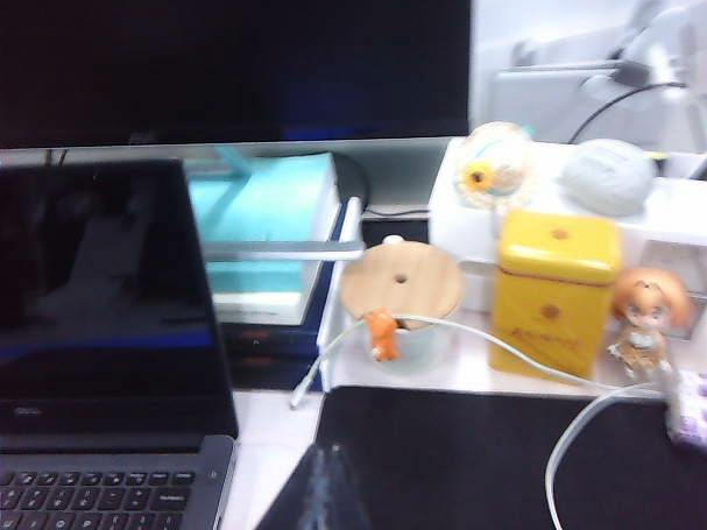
Looking down the gripper's axis, the fingertips are behind the small figurine at pixel <648, 308> by 259 mm.
Using the gripper's own axes, the move from the fingertips to the laptop at pixel <110, 483> is 189 mm to the left, 264 mm down and 172 mm forward.
The left/right displacement of the wooden-lidded jar at pixel <402, 281> relative to the tool tip is 22 mm to the right.
To line up with the teal box at pixel <263, 221>, the gripper must shift left.
Compared with the fingertips, the small figurine at pixel <648, 308> sits off to the side by 205 mm to the right.
